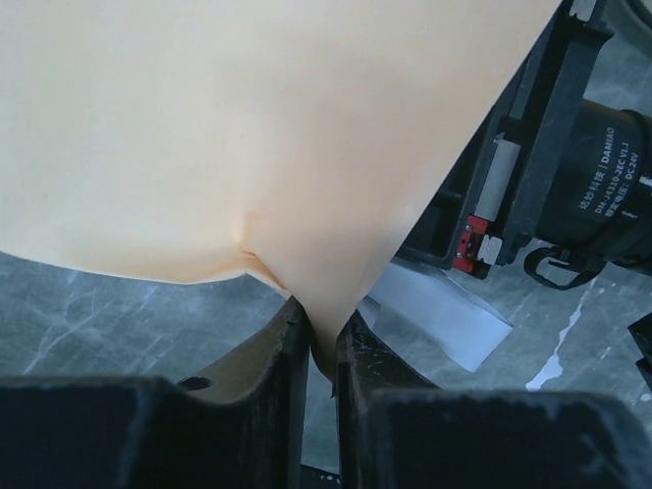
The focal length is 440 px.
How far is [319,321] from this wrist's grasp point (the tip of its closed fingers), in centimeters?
3.6

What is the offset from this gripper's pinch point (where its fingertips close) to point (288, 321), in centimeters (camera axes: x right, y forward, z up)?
(-0.8, -4.2, 0.0)

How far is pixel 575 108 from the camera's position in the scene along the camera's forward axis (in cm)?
13.7

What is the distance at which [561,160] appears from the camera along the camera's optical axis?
5.78 inches

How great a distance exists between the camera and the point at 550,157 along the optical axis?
139mm

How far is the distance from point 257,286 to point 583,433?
257 mm

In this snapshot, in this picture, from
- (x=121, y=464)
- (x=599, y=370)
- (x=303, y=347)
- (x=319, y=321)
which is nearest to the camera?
(x=121, y=464)

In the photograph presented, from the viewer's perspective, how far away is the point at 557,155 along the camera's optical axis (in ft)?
0.456

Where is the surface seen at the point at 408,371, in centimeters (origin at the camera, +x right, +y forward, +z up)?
(1.5, 7.9, -2.3)

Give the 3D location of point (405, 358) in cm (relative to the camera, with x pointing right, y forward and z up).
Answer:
(5.5, 29.6, -7.7)

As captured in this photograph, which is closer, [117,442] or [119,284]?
[117,442]

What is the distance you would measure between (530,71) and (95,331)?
0.281m

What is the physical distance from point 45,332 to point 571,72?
0.315 metres

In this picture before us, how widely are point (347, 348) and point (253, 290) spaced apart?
0.646ft

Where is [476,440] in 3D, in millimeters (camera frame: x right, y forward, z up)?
(11, 30, -14)

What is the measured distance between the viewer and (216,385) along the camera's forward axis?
0.070 meters

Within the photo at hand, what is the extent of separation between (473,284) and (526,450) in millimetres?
267

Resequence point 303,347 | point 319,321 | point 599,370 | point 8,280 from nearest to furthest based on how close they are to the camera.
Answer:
point 303,347
point 319,321
point 8,280
point 599,370

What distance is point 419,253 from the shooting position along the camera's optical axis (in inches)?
5.86

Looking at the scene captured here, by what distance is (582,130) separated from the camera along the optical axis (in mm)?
146

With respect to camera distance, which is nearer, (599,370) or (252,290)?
(252,290)

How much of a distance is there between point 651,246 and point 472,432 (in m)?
0.169

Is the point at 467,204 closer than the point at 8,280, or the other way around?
the point at 467,204

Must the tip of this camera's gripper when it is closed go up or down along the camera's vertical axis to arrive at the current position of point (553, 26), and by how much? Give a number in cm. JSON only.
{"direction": "up", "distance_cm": 8.8}

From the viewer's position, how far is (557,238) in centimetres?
16.5

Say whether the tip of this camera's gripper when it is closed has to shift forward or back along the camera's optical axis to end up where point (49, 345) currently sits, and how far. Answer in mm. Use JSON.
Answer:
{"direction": "forward", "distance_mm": 136}

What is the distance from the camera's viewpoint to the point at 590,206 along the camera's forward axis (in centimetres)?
15.2
